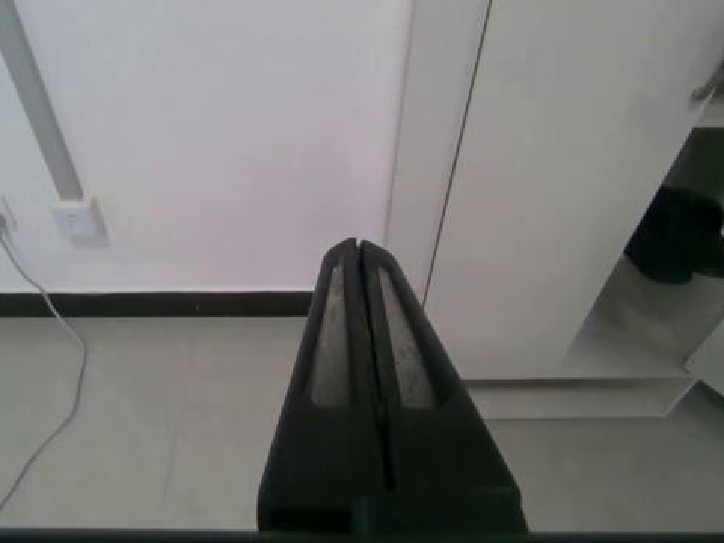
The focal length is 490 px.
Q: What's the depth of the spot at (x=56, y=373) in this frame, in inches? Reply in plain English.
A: 30.4 inches.
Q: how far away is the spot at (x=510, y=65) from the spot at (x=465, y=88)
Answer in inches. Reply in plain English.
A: That's roughly 1.5 inches.
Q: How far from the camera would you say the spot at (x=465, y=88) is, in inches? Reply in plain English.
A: Somewhere near 16.9 inches.
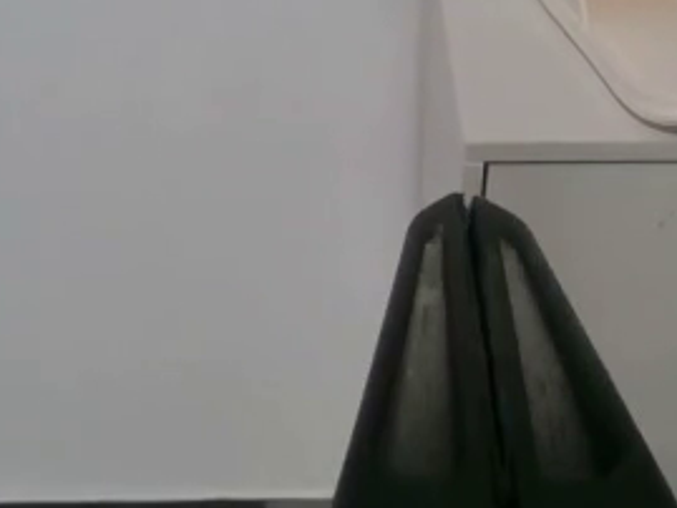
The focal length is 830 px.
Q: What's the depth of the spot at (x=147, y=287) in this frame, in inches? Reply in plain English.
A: 26.6 inches.
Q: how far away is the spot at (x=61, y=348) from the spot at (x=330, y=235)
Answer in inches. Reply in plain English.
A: That's roughly 10.3 inches.
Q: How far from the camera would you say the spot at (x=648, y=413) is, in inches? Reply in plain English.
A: Somewhere near 15.7 inches.
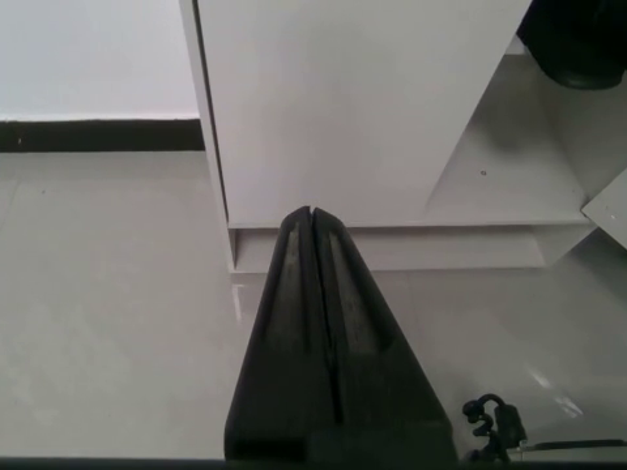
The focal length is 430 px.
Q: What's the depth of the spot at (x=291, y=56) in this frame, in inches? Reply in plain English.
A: 12.0 inches.
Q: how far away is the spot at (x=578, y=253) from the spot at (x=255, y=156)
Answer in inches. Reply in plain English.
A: That's roughly 19.4 inches.
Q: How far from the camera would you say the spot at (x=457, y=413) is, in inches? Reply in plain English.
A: Somewhere near 19.7 inches.
